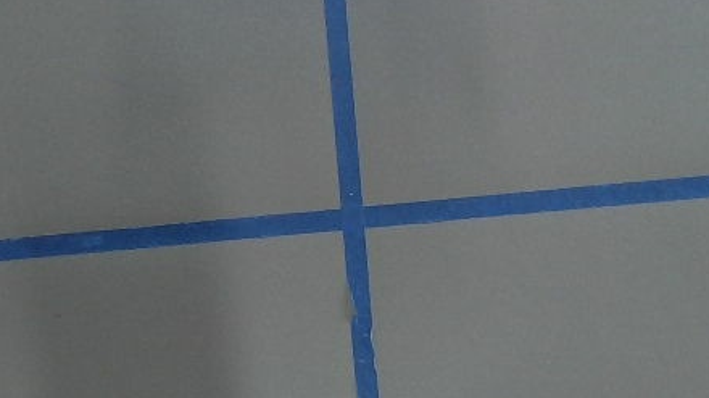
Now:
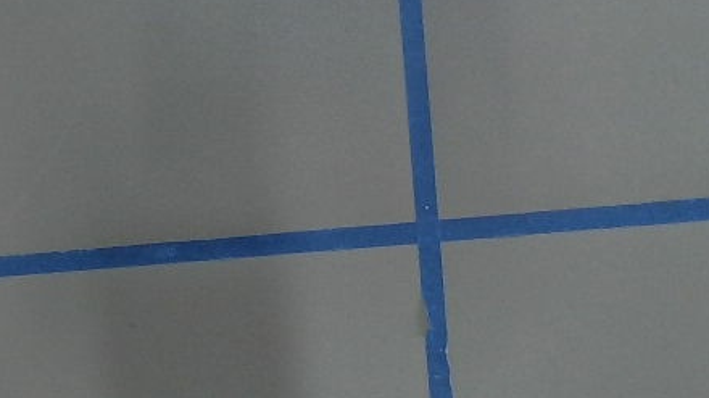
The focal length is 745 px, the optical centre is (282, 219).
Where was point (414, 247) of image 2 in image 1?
[339, 234]
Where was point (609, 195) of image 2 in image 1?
[527, 181]
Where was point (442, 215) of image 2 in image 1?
[366, 201]
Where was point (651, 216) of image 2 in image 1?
[567, 202]
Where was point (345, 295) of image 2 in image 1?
[272, 282]
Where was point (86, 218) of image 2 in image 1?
[10, 207]
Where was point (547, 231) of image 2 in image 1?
[467, 216]
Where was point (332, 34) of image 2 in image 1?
[257, 23]
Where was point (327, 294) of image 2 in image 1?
[254, 281]
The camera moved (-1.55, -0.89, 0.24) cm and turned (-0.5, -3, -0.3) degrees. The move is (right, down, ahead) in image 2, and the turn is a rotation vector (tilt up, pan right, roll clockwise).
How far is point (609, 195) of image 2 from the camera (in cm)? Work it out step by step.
In image 1: (527, 181)
Lens distortion: small
Without the rotation = (527, 181) rotated by (0.5, 3, 0.3) degrees = (571, 175)
Disparity in x = 571 - 609 = -38 px
Pixels from centre = 571 - 282 = 289 px
Depth = (focal length * move right - pixels from centre * move ahead) / disparity = (745 * (-1.55) - 289 * 0.24) / (-38) = (-1154.75 - 69.36) / (-38) = -1224.11 / (-38) = 32.2 cm
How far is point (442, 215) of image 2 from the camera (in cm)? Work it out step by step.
In image 1: (366, 201)
Lens distortion: small
Without the rotation = (366, 201) rotated by (0.5, 3, 0.3) degrees = (406, 195)
Disparity in x = 406 - 442 = -36 px
Pixels from centre = 406 - 282 = 124 px
Depth = (focal length * move right - pixels from centre * move ahead) / disparity = (745 * (-1.55) - 124 * 0.24) / (-36) = (-1154.75 - 29.76) / (-36) = -1184.51 / (-36) = 32.9 cm
